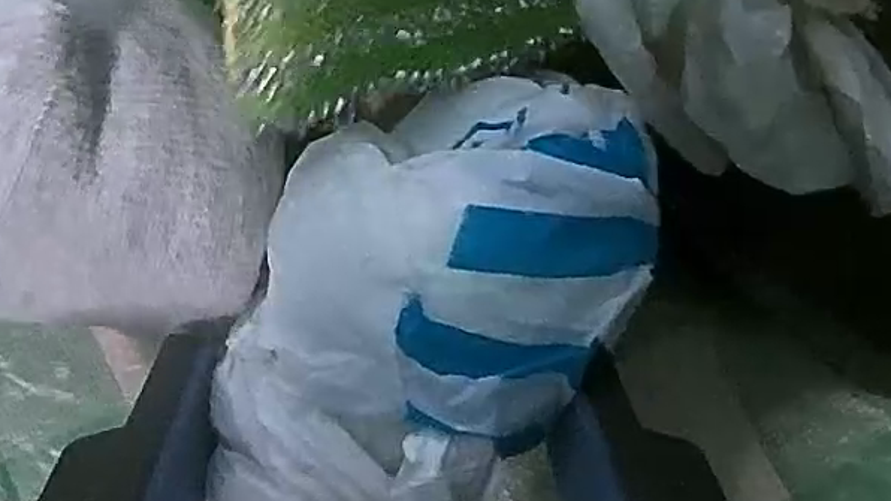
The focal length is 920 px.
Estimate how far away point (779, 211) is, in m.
0.155
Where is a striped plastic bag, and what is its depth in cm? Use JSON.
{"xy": [459, 256], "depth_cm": 9.9}
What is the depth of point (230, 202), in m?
0.122
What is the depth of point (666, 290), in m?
0.157
